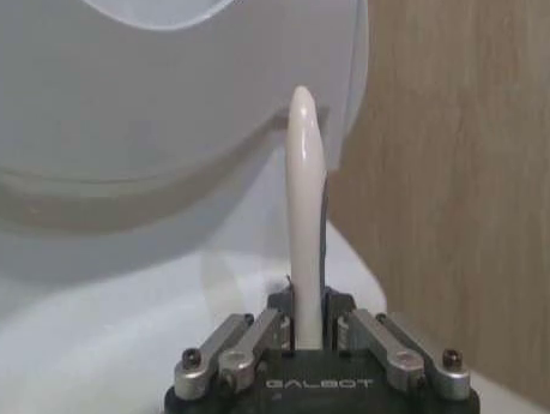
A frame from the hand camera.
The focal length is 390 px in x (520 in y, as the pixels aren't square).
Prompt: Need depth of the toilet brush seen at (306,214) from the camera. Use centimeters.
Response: approximately 20.3 cm

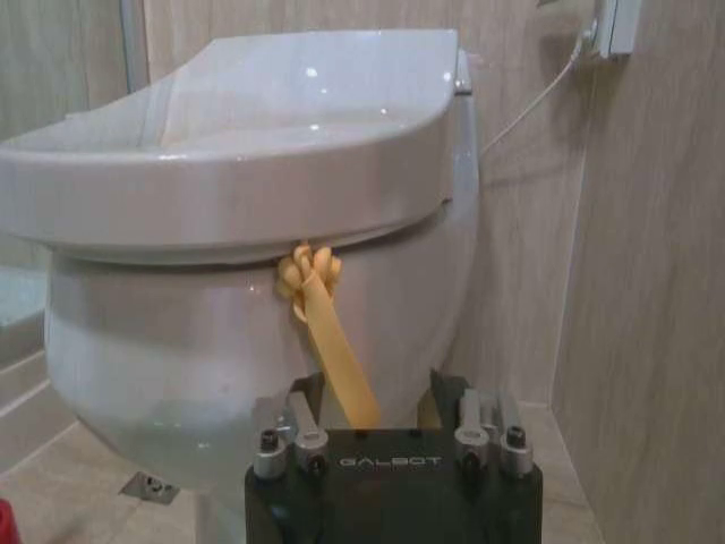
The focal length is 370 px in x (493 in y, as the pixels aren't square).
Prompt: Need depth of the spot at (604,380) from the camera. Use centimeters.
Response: approximately 61.5 cm

